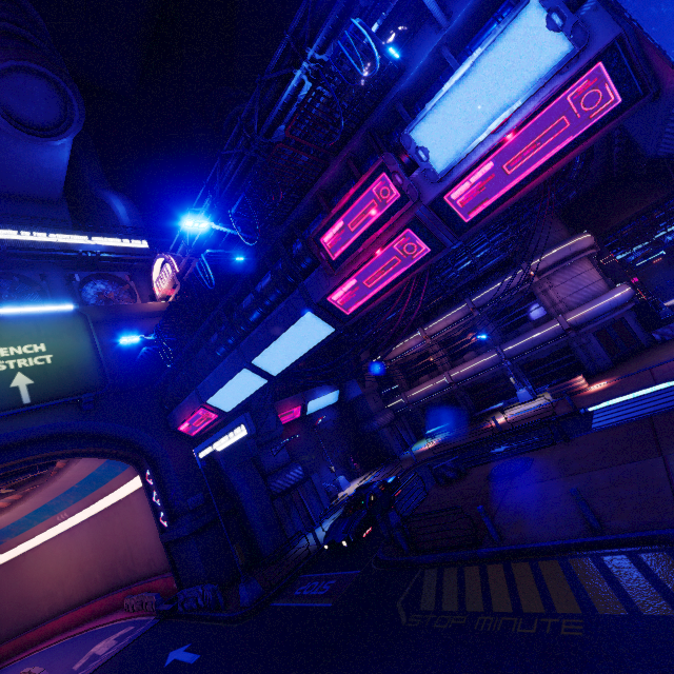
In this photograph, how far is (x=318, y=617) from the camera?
37.6 feet

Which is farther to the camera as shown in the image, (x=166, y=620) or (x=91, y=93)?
(x=91, y=93)

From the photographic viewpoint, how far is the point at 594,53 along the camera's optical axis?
6629mm

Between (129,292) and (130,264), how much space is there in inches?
97.2

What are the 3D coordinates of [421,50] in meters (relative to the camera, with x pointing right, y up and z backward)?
(2.13, 7.22, -8.48)

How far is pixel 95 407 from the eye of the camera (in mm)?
19344

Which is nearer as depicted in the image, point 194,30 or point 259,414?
point 259,414

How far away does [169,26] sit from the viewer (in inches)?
1879

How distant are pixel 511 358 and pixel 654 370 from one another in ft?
30.0

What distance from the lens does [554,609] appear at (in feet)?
23.6

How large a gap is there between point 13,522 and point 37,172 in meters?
31.4

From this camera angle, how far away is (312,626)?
1115 centimetres

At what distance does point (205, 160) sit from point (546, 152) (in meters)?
49.5

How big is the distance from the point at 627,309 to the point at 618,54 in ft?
74.1

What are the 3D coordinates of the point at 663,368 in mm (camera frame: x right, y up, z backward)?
(17450, -1658, -17984)

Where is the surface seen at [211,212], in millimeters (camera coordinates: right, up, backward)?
(-8513, 8442, -22797)

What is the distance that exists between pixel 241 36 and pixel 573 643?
254ft

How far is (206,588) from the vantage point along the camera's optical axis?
17.0 metres

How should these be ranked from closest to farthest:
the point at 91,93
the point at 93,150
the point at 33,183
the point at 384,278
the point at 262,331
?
the point at 384,278, the point at 262,331, the point at 33,183, the point at 93,150, the point at 91,93

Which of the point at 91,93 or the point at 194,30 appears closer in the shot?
the point at 194,30

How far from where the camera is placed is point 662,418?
1258 cm

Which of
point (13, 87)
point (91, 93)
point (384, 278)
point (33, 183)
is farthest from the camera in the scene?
point (91, 93)

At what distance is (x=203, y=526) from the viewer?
19438 mm
